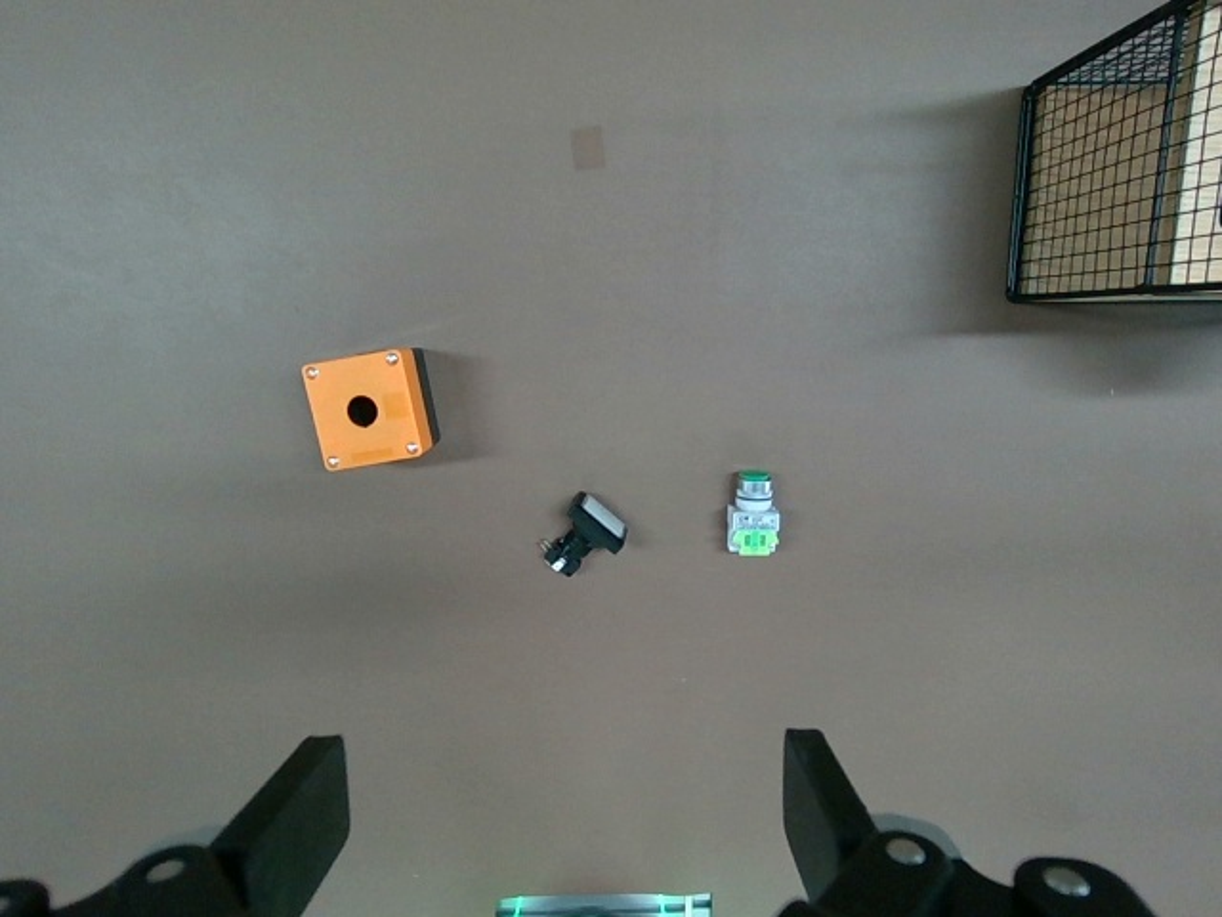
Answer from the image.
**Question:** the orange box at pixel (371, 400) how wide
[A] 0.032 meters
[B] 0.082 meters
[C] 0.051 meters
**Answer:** B

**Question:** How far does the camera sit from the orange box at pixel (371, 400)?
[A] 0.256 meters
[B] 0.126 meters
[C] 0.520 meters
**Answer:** C

